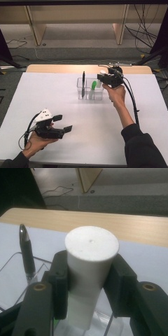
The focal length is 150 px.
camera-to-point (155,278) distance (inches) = 9
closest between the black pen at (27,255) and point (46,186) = black pen at (27,255)
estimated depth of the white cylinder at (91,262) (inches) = 3
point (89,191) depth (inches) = 69
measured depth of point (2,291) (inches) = 6
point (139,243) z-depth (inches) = 11
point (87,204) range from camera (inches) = 64
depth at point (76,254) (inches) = 3
